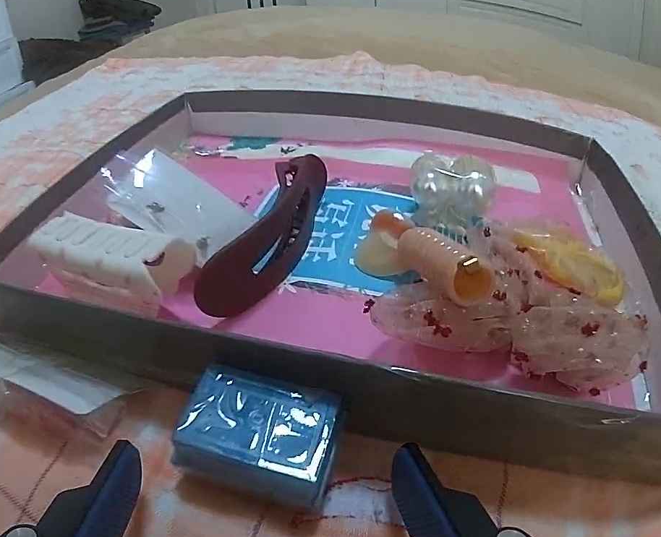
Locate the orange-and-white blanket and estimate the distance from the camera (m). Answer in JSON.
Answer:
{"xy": [620, 508], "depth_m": 0.108}

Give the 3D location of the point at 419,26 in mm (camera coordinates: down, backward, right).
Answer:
(-594, -956, 233)

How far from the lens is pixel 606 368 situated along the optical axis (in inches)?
4.21

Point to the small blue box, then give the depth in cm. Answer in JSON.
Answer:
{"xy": [260, 434], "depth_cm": 10.7}

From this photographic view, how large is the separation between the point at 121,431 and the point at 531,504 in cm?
13.6

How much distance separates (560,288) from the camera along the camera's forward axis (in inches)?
6.19

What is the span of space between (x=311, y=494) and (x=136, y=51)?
92.3 centimetres

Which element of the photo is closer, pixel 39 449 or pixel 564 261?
pixel 39 449

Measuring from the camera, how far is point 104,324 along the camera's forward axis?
0.420 ft

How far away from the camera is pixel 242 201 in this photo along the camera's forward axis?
24.4 centimetres

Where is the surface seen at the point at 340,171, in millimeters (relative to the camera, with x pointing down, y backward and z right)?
(-60, -270, 7)

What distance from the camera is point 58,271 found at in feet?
0.514

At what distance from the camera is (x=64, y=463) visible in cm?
11.6

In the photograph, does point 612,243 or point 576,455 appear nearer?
point 576,455

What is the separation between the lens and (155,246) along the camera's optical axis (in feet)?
0.492

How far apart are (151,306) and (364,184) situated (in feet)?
0.483

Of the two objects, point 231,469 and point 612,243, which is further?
point 612,243

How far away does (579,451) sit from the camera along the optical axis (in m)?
0.112

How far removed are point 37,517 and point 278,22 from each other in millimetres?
1131
